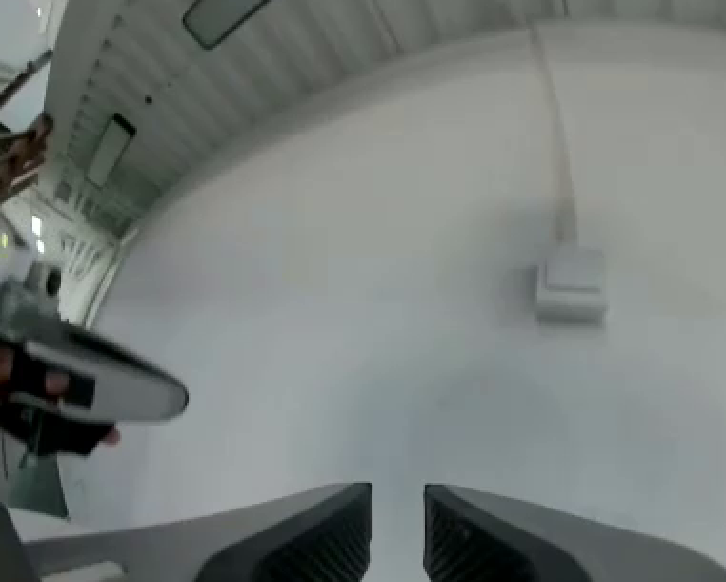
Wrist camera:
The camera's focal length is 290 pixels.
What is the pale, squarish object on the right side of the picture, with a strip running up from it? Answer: It looks like a small electrical box mounted on the wall, with a conduit leading up to the ceiling.
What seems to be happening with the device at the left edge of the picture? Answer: Someone's fingers seem to be holding or handling it, though its purpose isn't clear.
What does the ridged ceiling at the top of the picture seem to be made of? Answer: It seems to be made of corrugated metal.
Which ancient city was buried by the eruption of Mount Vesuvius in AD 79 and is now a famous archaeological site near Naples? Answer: The city was Pompeii.
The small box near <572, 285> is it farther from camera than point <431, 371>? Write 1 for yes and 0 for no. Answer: 0
